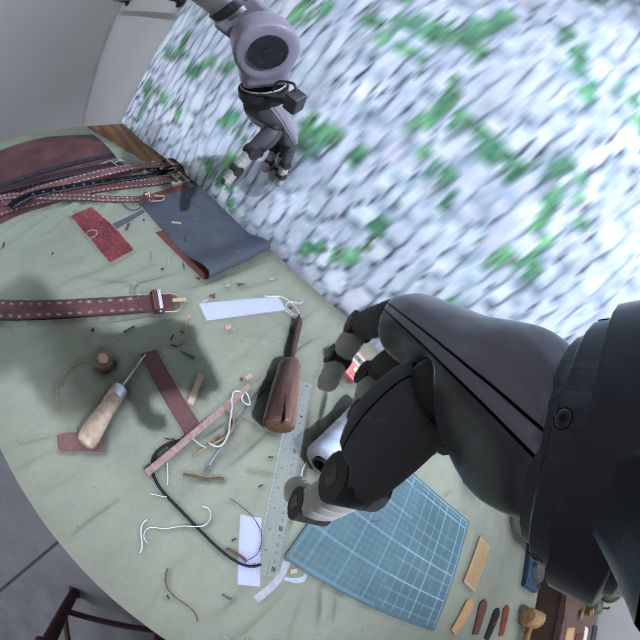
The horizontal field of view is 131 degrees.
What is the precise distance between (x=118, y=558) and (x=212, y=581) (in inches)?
3.69

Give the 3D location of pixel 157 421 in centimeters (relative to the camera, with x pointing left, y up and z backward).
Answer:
(17.4, -10.9, -25.2)

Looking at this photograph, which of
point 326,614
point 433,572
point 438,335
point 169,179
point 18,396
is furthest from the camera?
point 169,179

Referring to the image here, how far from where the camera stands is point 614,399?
0.02 metres

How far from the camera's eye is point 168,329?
0.32 meters

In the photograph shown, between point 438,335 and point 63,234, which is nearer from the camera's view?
point 438,335

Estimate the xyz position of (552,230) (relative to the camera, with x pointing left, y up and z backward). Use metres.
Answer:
(-0.349, 0.134, -0.303)

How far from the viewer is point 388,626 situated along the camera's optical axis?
0.20 meters

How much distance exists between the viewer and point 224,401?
31.3cm

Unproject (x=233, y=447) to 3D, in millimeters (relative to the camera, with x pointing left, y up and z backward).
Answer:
(97, -143, -282)

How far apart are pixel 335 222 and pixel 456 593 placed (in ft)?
2.26

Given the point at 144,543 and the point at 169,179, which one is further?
the point at 169,179

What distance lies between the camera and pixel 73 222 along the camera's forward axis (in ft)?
1.02

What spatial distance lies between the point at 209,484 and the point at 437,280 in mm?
432

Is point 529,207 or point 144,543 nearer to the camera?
point 144,543

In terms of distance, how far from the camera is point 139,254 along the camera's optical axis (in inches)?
14.13

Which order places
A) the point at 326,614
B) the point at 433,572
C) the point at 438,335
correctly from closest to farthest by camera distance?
the point at 438,335, the point at 326,614, the point at 433,572

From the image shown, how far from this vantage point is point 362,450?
0.250ft

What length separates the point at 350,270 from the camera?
500mm

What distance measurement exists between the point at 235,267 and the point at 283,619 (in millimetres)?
511

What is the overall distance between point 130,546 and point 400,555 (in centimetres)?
33.7

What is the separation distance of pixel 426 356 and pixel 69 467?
0.31 metres

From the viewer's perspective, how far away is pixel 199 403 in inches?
11.50
